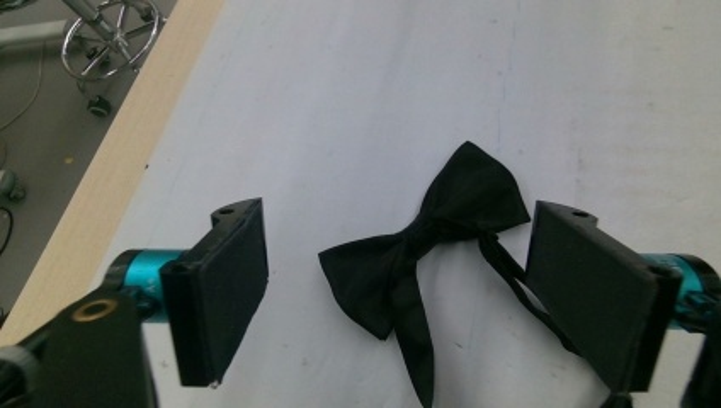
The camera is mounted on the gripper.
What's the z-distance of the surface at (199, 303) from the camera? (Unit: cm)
7.1 cm
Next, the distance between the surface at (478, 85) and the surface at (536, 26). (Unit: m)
0.051 m
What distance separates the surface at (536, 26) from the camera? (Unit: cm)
21.0 cm
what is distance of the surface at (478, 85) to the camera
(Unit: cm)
20.4 cm
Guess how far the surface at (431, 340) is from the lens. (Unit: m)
0.153 m
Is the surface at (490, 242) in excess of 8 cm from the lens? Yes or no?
yes
